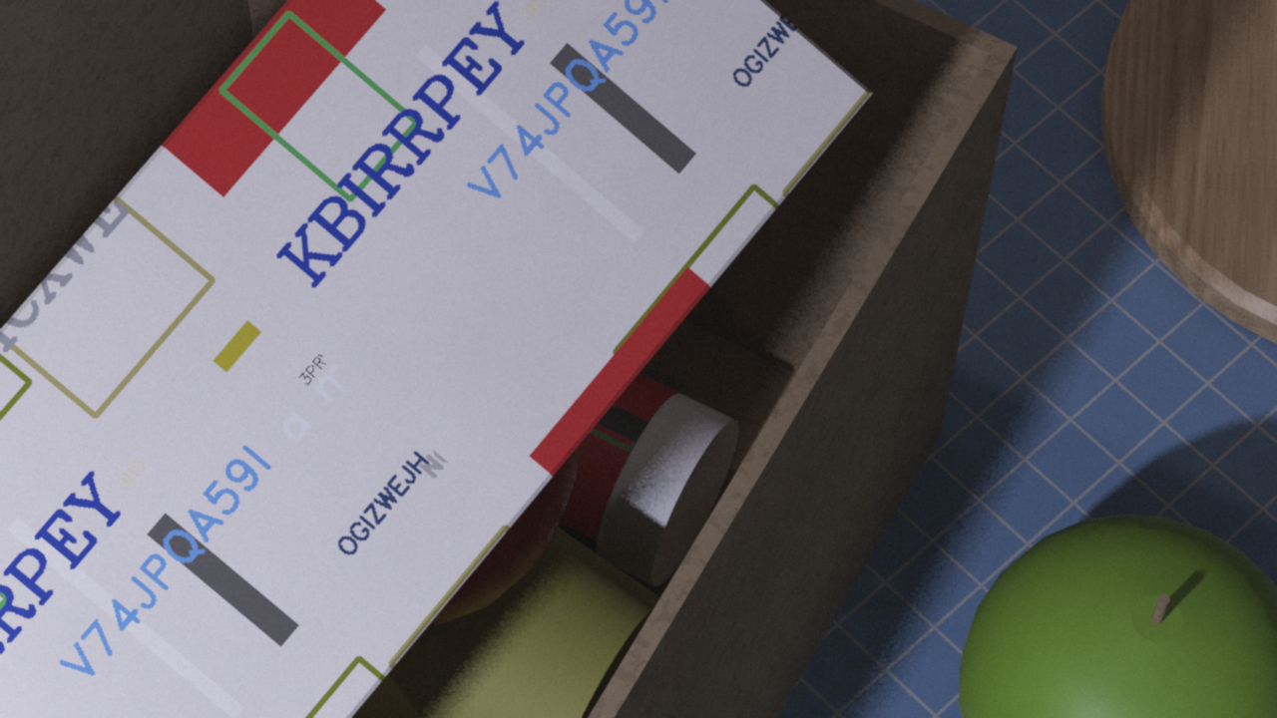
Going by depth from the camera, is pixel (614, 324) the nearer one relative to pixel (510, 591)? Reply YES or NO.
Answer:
YES.
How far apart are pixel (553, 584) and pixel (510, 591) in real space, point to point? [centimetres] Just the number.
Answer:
1.0
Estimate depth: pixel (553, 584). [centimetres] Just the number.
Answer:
79.4
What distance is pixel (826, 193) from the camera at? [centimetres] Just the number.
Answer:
82.9
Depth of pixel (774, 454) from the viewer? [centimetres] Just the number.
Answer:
70.6
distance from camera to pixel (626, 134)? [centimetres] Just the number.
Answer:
66.5
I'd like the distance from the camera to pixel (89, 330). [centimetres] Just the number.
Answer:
64.8
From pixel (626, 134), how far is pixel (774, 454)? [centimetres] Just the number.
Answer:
7.9
